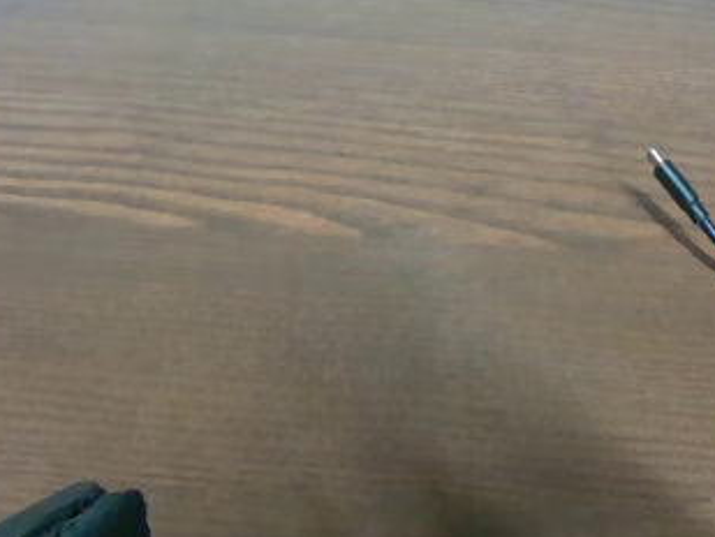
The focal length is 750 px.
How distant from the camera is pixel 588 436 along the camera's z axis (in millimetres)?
221

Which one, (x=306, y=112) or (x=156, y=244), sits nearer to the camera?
(x=156, y=244)

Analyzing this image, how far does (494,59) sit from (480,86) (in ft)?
0.084

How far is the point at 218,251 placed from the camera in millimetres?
287

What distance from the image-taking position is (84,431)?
0.783 ft

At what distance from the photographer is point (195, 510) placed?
21.8 cm

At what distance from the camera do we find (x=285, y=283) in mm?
274

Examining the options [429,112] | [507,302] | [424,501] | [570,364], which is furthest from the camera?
[429,112]

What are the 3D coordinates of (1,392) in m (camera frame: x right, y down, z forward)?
(-0.107, 0.038, 0.251)

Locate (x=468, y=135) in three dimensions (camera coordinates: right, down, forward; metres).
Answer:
(0.049, -0.058, 0.327)

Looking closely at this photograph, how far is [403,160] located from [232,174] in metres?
0.069

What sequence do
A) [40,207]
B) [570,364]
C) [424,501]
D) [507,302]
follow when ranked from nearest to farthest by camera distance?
[424,501] < [570,364] < [507,302] < [40,207]

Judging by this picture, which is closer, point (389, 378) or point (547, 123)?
point (389, 378)

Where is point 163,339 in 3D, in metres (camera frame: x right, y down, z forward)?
(-0.062, 0.023, 0.261)

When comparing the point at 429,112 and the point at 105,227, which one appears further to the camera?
the point at 429,112

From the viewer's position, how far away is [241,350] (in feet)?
0.837

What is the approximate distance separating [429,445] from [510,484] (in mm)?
27

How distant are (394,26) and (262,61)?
71mm

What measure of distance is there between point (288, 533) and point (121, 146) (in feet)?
0.625

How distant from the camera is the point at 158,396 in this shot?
245 millimetres

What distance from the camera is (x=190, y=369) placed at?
0.252 m

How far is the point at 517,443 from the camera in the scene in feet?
0.728

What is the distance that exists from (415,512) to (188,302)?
0.110 metres
